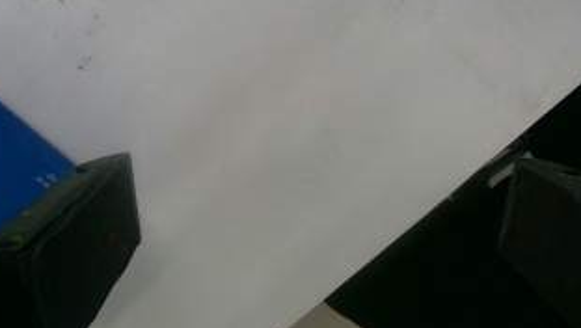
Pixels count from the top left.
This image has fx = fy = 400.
The spot at pixel (40, 103) has a depth from the camera of 22.7cm.
The spot at pixel (470, 319) has a depth from the camera of 37.7cm.
The spot at pixel (408, 217) has a depth from the camera of 27.3cm.
The spot at pixel (356, 8) has a depth from the camera of 22.7cm.
The spot at pixel (51, 246) has a depth from the camera of 6.4cm.
The spot at pixel (425, 325) has a depth from the camera of 37.7cm.
